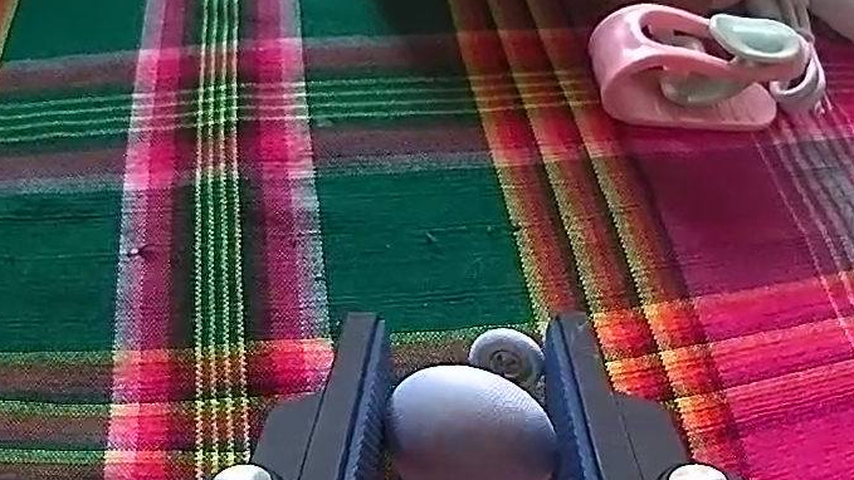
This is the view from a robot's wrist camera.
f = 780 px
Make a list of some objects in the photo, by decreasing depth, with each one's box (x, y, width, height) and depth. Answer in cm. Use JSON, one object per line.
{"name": "pink plastic clip", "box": [589, 4, 222, 127], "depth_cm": 15.7}
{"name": "small white round object", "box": [467, 328, 76, 58], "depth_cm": 12.8}

